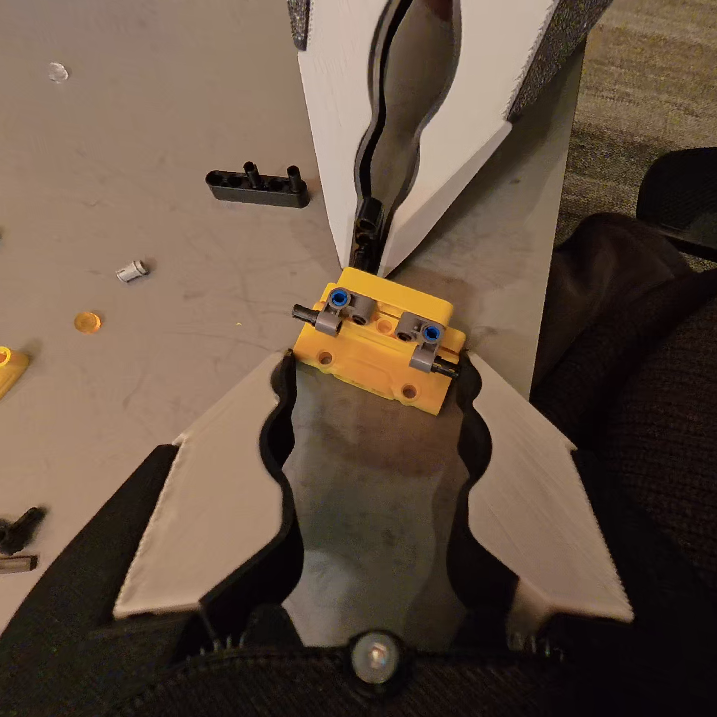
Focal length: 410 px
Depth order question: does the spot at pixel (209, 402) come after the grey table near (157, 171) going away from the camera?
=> no
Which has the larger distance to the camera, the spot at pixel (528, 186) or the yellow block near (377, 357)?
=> the spot at pixel (528, 186)
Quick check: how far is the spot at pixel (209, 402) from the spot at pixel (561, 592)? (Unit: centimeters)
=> 12.8 centimeters
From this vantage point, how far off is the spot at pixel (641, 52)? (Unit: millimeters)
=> 1160 millimeters
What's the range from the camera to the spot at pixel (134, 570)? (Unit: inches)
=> 2.6 inches
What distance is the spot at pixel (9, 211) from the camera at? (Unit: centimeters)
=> 18.0 centimeters
